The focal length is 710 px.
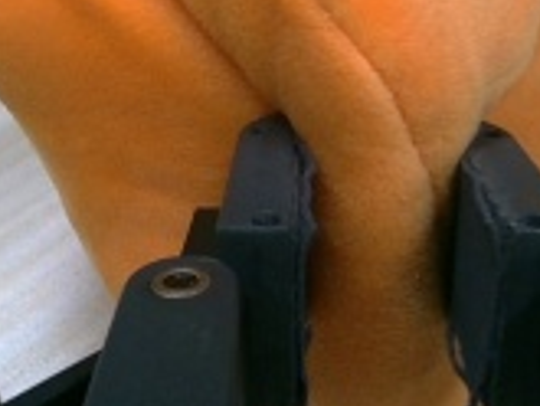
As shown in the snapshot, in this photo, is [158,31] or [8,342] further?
[8,342]

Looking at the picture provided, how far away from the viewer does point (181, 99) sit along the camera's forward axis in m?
0.09

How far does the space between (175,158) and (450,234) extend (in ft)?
0.12

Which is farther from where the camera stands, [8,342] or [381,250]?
[8,342]

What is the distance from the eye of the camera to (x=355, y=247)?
83 millimetres

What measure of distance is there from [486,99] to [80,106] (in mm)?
51

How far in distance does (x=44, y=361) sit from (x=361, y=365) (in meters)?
0.08

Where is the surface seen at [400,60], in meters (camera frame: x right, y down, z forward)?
(0.014, -0.015, 0.075)

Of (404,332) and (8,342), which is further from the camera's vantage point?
(8,342)

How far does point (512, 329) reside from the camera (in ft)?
0.23

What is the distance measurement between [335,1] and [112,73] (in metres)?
0.03

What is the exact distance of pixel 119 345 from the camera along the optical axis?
62 millimetres

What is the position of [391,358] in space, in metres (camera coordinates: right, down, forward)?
(0.015, 0.019, 0.090)

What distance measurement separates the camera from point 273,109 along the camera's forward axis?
8.7 centimetres

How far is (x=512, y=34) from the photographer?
0.08m

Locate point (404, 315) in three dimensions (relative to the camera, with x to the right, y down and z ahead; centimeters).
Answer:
(1.6, 1.4, 8.7)

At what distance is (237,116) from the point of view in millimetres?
87

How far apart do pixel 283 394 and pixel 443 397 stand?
0.03 metres

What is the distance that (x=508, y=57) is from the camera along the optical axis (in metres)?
0.08

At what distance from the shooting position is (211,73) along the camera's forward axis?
0.275 feet

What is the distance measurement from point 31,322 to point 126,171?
70mm
